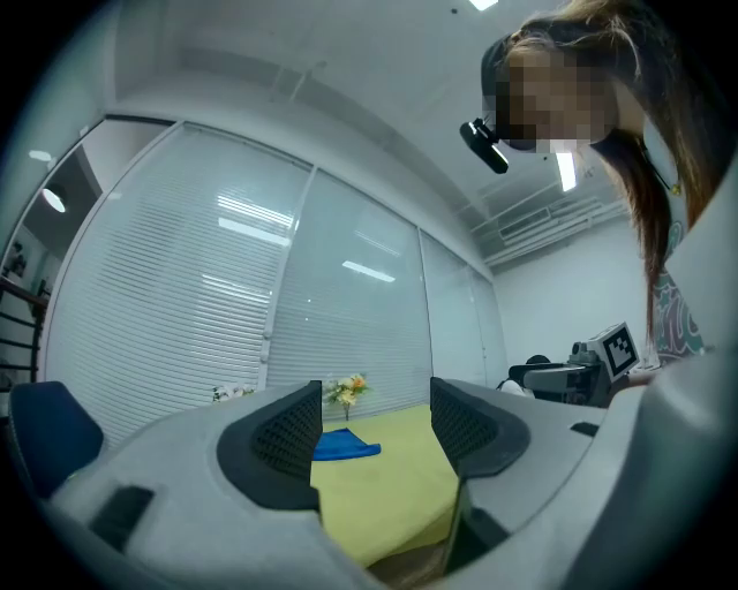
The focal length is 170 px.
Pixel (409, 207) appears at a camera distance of 65.3 in.
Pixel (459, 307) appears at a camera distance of 66.2 in.
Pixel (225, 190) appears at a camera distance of 25.7 in.
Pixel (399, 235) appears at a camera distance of 55.6 in.
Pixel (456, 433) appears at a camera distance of 2.5 in.
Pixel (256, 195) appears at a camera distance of 30.0 in.
